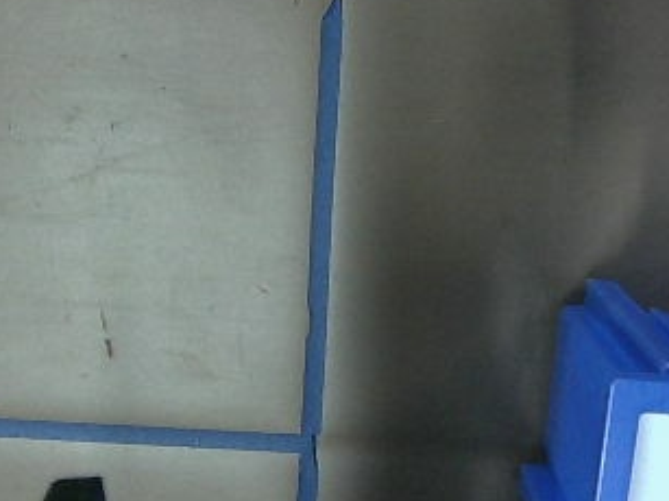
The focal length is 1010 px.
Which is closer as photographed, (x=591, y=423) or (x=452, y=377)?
(x=591, y=423)

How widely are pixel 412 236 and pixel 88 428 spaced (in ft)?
0.619

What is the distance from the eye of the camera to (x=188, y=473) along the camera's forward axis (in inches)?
20.22

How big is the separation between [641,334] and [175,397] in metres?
0.224

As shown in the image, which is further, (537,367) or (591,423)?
(537,367)

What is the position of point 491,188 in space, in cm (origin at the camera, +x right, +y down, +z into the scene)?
(7.4, -2.9, 47.6)

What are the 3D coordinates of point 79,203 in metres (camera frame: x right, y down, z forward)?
(-0.123, -0.023, 0.482)

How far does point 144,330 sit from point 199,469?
0.252 ft

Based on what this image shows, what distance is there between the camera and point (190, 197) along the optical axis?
0.480 meters

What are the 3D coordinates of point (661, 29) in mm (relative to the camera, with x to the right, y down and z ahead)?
(149, -101, 458)

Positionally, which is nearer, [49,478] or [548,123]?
[548,123]

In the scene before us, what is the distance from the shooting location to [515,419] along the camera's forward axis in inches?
19.81

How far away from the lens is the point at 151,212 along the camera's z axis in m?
0.482

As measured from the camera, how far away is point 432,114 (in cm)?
46.9

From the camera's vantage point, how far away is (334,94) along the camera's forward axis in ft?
1.533

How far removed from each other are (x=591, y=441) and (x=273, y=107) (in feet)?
0.670

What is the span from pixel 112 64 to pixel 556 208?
0.220 m

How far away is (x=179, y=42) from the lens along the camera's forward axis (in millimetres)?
463

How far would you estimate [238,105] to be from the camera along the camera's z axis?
0.469 metres

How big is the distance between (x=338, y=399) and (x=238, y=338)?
58 millimetres

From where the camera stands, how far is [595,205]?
477mm
